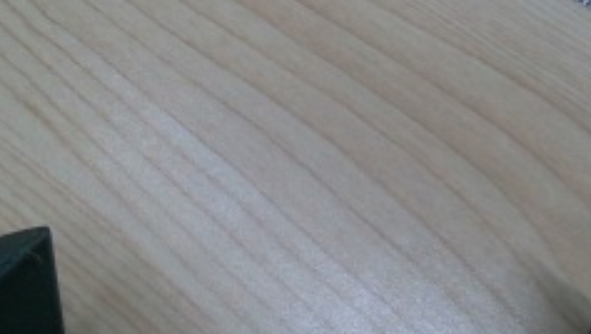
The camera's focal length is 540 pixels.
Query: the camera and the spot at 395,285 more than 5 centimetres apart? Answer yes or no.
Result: yes
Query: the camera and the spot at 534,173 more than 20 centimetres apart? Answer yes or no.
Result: no
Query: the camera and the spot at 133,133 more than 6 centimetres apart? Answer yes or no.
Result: yes
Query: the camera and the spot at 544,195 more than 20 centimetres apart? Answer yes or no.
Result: no
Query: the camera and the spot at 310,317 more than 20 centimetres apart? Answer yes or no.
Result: no
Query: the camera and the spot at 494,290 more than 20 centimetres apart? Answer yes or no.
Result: no
